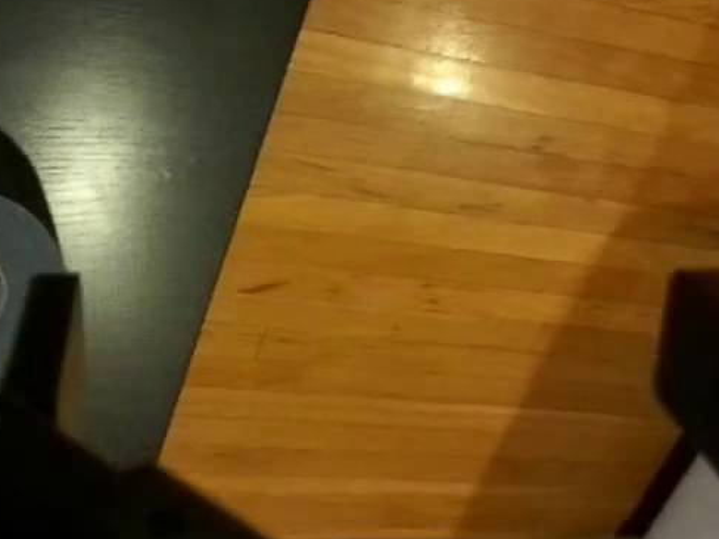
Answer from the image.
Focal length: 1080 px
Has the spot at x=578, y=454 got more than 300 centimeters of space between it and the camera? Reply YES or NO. NO
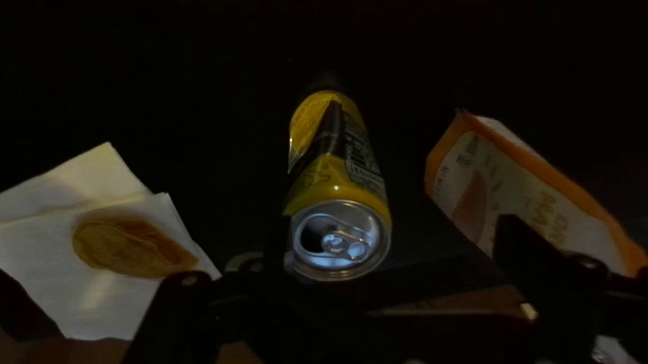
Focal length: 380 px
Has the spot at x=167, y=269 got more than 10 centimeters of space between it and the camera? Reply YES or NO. YES
